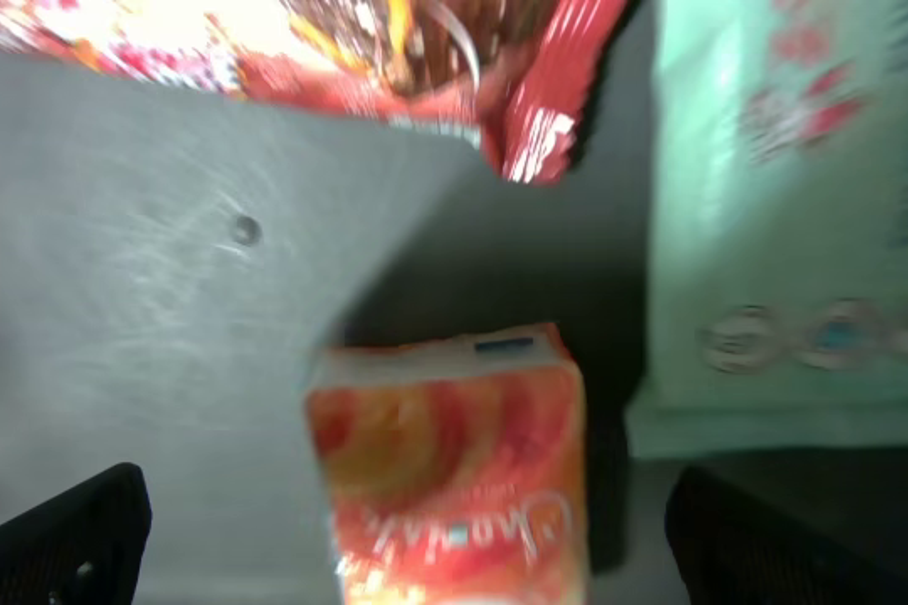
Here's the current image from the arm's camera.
How far away from the fingertips is the snack packet seen at (449, 419)? Answer: around 1.7 cm
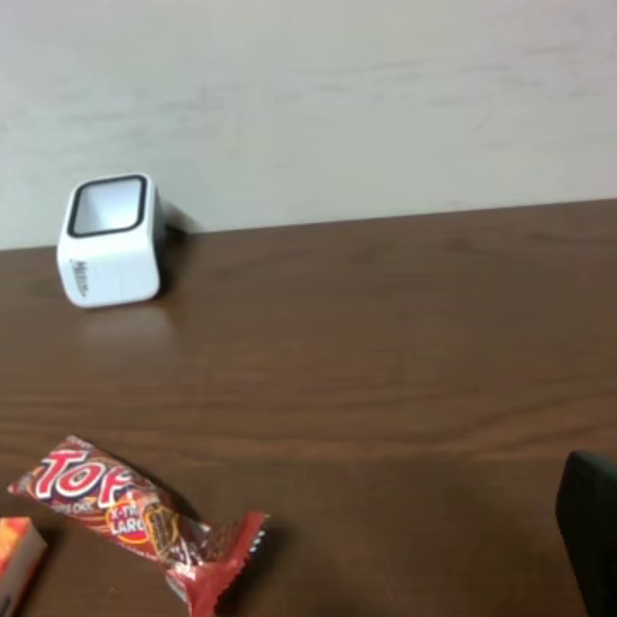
How far away from the fingertips is the snack packet seen at (81, 480)? Answer: around 22.4 cm
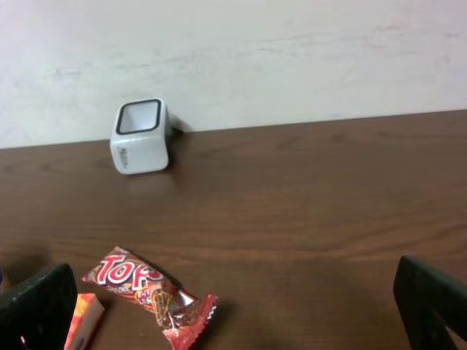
How far away from the fingertips is the snack packet seen at (122, 273)? Answer: around 22.6 cm
